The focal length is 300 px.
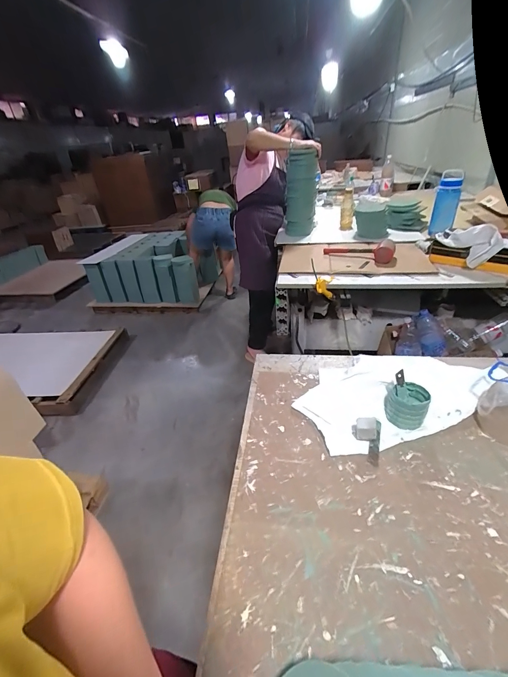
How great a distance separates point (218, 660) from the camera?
12.82 inches

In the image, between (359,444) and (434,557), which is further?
(359,444)

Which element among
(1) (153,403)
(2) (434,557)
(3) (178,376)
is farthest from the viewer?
(3) (178,376)

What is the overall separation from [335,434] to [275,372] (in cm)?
22.8

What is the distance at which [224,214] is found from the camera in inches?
106.28

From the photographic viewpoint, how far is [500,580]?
0.37 metres

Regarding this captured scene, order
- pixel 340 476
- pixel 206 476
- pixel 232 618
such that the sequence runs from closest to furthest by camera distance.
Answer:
1. pixel 232 618
2. pixel 340 476
3. pixel 206 476

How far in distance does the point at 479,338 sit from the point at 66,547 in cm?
170.2

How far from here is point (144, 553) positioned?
4.076ft

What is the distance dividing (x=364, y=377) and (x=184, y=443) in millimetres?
1300

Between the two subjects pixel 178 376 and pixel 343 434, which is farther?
pixel 178 376

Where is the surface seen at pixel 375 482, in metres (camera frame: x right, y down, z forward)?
(0.194, 0.229, 0.482)

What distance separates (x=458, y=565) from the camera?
0.38 metres

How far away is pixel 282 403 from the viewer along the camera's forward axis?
64.2cm

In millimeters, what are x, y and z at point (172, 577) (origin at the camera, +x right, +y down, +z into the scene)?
(-305, 889, 1125)

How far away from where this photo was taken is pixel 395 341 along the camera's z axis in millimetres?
1586

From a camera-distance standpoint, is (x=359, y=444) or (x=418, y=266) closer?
(x=359, y=444)

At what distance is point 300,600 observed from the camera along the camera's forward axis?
0.36 m

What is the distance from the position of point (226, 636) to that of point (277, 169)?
1.92 m

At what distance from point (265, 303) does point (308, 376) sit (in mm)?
1525

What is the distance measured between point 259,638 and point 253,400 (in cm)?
38.1

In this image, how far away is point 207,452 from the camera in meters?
1.58

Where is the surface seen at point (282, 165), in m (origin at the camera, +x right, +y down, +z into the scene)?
(0.164, -0.991, 1.728)
